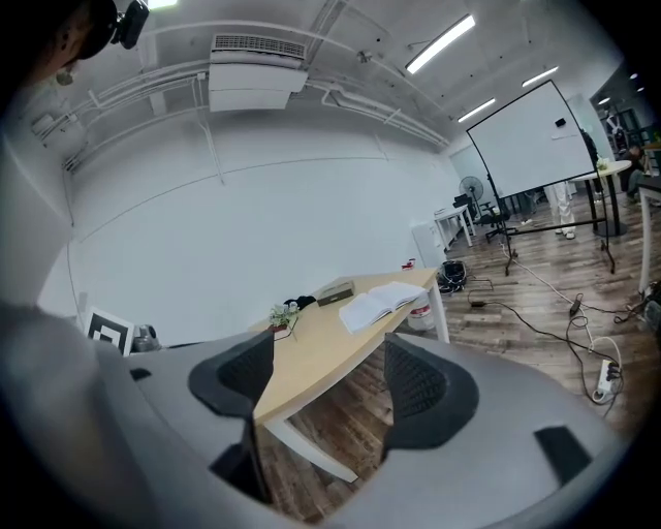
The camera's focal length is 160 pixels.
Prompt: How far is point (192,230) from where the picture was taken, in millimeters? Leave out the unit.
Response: 1031

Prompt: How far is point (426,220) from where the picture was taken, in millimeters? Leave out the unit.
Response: 2741

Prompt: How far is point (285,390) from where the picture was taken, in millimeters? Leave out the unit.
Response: 359

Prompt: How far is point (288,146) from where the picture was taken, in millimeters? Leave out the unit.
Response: 1586

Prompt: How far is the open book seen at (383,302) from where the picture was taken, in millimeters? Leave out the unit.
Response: 623

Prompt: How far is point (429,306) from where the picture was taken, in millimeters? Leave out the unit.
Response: 1304

